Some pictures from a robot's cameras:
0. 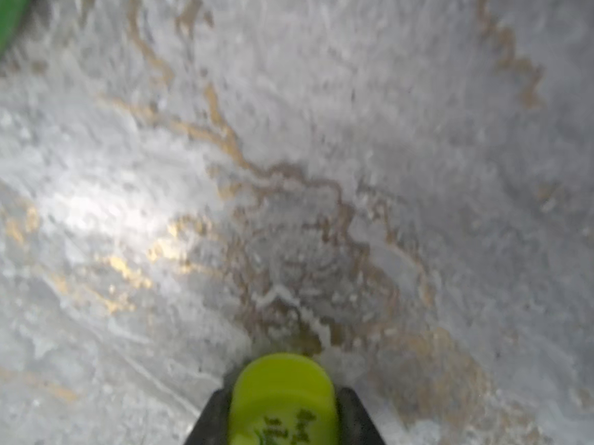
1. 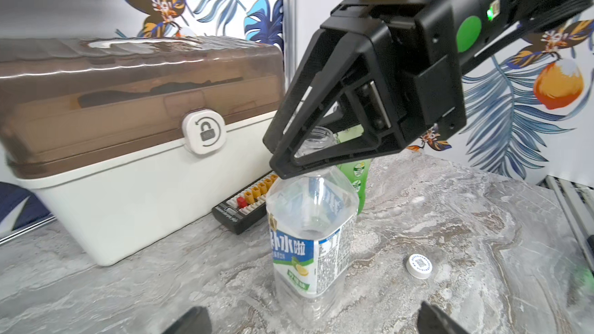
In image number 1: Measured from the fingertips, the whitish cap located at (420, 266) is two hundred fifty-eight millimetres away.
